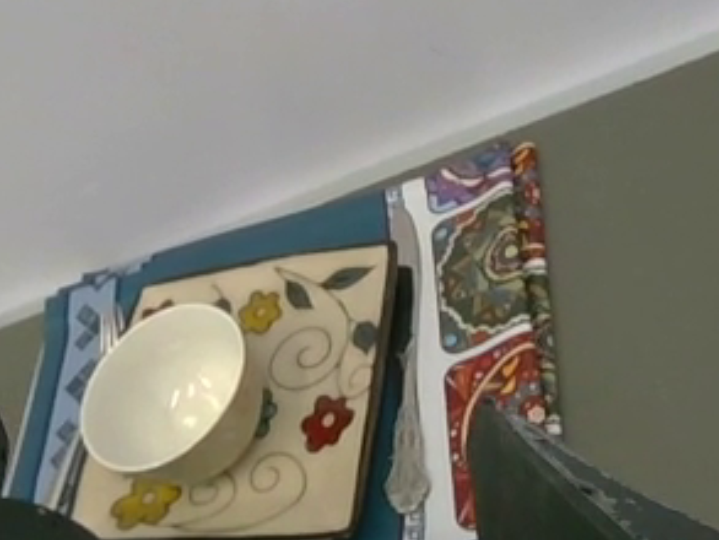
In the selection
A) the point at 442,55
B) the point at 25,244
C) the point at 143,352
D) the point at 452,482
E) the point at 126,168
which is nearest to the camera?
the point at 452,482

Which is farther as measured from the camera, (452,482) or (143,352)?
(143,352)

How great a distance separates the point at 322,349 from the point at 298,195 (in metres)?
0.184

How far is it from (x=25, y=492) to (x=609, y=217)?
43.8cm

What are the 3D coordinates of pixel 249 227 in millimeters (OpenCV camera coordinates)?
(-86, -33, 743)

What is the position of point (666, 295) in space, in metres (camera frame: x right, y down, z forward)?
(0.169, 0.015, 0.554)

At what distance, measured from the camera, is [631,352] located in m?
0.540

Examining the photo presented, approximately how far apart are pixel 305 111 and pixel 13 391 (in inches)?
12.63

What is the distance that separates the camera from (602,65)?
691 mm

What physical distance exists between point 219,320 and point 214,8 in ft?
0.700

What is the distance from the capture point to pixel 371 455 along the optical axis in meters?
0.555

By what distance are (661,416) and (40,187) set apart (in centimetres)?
48.9

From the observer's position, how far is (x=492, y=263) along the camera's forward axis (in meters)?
0.608

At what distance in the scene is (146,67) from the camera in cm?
66.9

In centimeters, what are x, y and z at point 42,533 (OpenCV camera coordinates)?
(-10.6, 8.9, 31.1)

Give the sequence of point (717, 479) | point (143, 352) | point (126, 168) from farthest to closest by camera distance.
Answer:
point (126, 168)
point (143, 352)
point (717, 479)

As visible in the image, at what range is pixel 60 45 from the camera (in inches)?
25.61

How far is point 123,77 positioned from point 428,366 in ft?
0.981

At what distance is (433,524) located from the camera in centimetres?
51.7

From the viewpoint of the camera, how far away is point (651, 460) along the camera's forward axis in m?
0.497

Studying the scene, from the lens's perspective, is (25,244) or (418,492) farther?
(25,244)

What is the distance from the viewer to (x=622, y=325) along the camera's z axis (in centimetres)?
55.4

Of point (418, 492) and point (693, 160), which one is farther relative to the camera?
point (693, 160)
